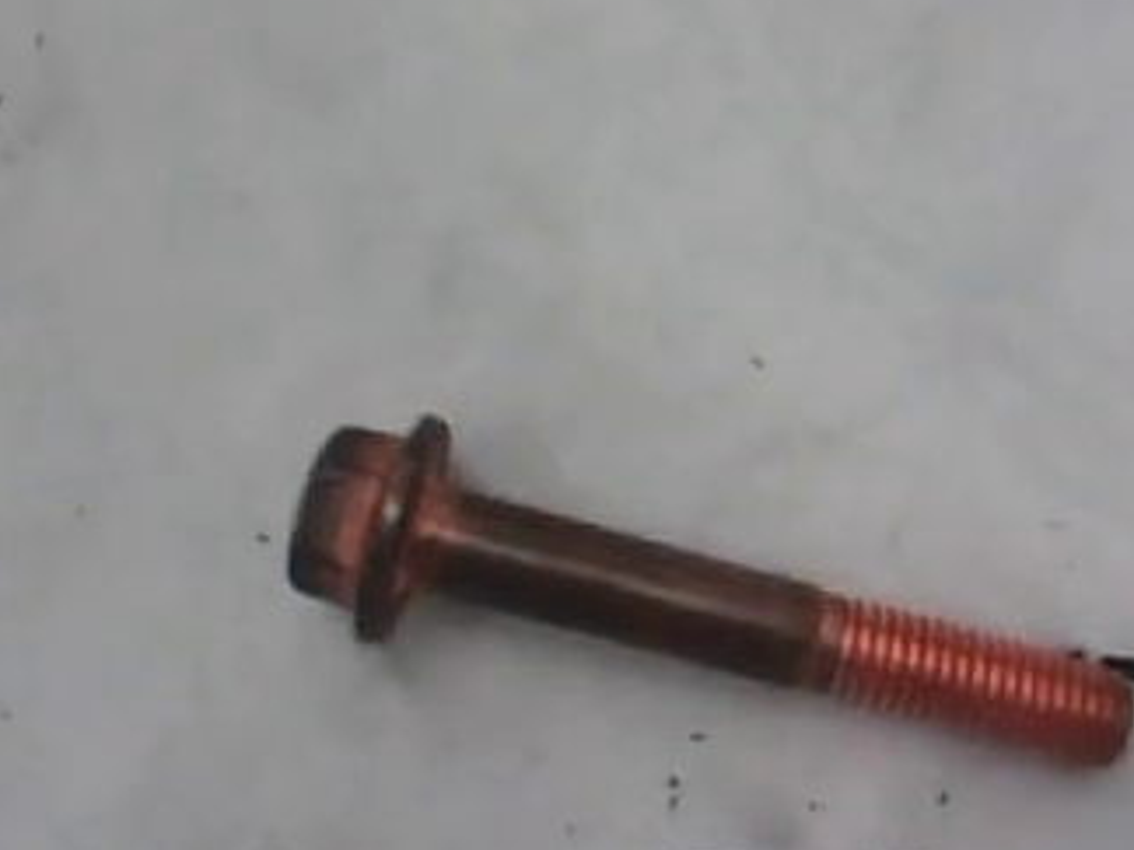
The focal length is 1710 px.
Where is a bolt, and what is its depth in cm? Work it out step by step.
Pixel: (701, 596)
Opposite edges: (303, 495), (1102, 766)
Span in pixels = sqrt((1102 - 303)**2 + (766 - 495)**2) = 844 px
Real span ~ 7.4 cm
Depth = focal length * real span / span in pixels = 1710 * 7.4 / 844 = 15.0 cm
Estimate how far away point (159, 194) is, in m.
0.161
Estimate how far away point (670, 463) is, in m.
0.160
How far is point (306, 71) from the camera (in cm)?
16.2
